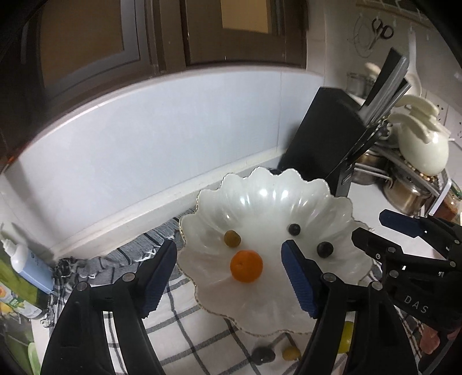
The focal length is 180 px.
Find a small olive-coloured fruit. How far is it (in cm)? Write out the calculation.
Position in the image: (231, 237)
Edges: (225, 232), (238, 245)
Size in the image = sqrt((238 - 225)**2 + (245 - 232)**2) = 18 px
Physical size ~ 3.0 cm
Distance = focal length * physical size / size in the image = 180 * 3.0 / 18 = 30.0 cm
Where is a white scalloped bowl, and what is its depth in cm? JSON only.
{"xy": [257, 206], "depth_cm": 32.7}
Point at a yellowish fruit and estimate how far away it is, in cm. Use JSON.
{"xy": [348, 326], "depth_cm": 13.8}
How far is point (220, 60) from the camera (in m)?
0.28
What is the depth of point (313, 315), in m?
0.06
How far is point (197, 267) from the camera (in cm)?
22.0
